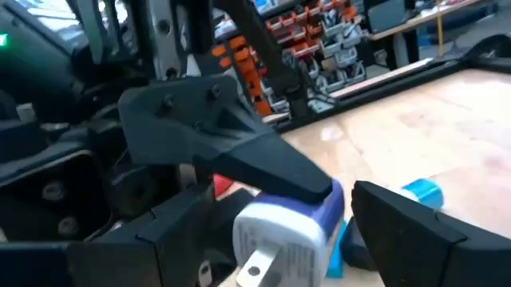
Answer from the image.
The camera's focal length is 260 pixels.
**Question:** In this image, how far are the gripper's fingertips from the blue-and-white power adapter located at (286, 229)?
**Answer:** That's about 3.0 cm.

